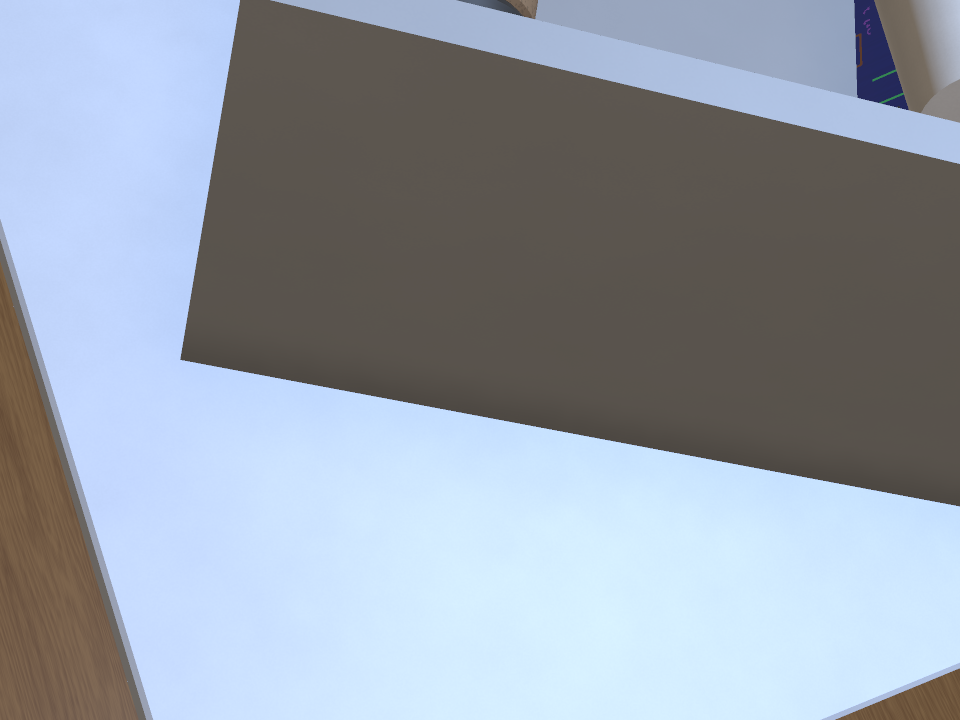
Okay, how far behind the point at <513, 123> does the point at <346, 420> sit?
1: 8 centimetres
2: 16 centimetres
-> 2
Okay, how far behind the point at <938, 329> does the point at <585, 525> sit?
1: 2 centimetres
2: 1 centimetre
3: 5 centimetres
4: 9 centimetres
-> 4
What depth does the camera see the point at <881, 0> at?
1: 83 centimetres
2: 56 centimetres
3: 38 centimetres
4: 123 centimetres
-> 2
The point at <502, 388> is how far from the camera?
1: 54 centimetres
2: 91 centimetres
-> 1
